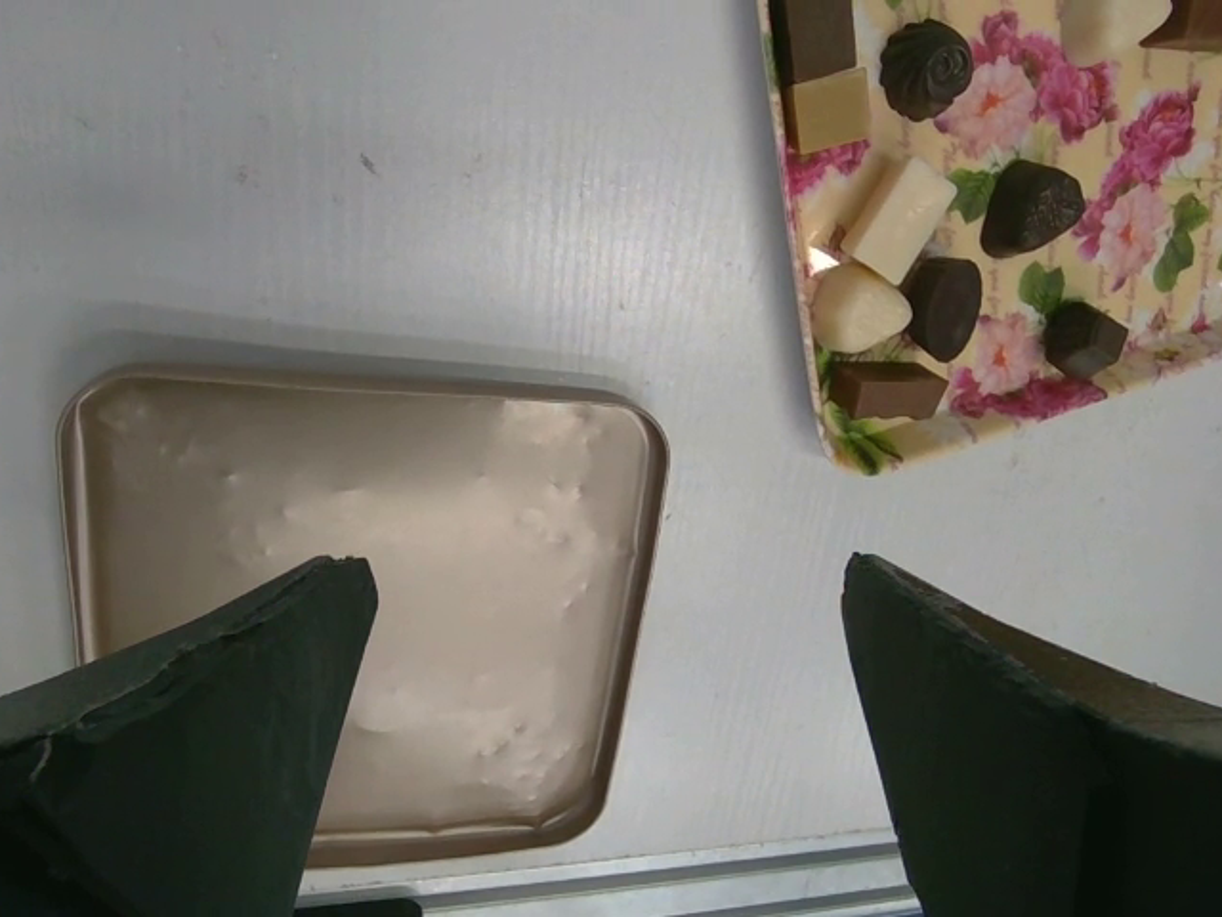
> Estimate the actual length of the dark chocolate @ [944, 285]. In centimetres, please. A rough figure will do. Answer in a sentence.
From one end to the other, the dark chocolate @ [944, 285] is roughly 3 cm.
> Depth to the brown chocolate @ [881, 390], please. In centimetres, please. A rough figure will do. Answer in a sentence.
Looking through the camera, the brown chocolate @ [881, 390] is about 29 cm away.
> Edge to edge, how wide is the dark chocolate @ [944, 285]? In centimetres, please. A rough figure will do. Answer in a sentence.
In reality, the dark chocolate @ [944, 285] is 2 cm wide.
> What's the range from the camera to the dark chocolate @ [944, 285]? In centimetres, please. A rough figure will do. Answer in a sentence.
The depth of the dark chocolate @ [944, 285] is 28 cm.
